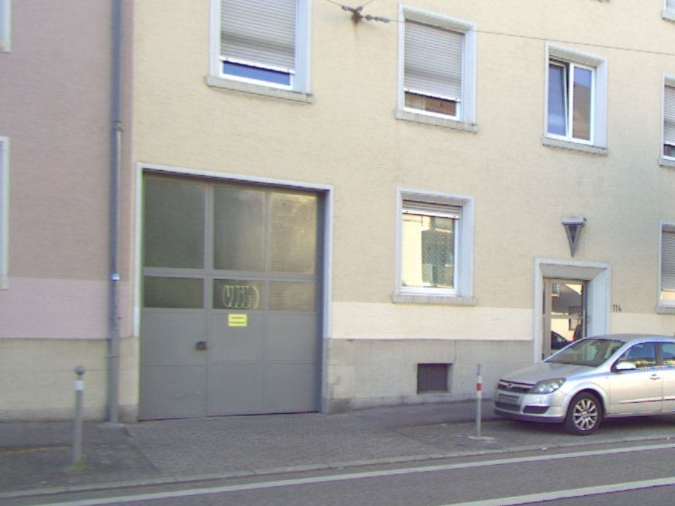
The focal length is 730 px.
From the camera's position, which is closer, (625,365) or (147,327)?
(625,365)

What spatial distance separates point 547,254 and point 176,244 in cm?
719

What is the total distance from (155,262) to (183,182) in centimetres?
131

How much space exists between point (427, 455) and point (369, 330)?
14.3 feet

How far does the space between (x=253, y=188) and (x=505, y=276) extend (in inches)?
199

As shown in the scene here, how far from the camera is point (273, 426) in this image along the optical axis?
10.6 metres

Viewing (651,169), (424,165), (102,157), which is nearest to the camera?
(102,157)

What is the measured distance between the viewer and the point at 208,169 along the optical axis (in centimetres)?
1188

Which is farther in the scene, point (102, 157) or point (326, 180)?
point (326, 180)

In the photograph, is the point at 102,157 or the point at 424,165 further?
the point at 424,165

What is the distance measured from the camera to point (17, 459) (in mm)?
8443

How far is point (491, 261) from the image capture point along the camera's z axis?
1387 centimetres

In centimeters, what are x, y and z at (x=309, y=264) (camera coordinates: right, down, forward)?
(-47, 21, 1351)

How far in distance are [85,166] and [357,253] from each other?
14.5 ft

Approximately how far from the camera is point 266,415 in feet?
38.6

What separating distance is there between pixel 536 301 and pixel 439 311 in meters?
2.35

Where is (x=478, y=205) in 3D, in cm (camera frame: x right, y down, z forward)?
(271, -89, 1383)

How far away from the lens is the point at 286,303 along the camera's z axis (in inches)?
583

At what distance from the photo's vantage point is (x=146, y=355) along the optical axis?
38.1ft

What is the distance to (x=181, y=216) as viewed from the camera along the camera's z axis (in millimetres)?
11969

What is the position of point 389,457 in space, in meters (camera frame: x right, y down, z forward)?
(0.62, 2.33, 8.48)

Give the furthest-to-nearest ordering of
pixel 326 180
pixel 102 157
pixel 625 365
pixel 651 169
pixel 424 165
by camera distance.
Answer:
pixel 651 169, pixel 424 165, pixel 326 180, pixel 102 157, pixel 625 365

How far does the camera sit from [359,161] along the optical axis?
42.4ft
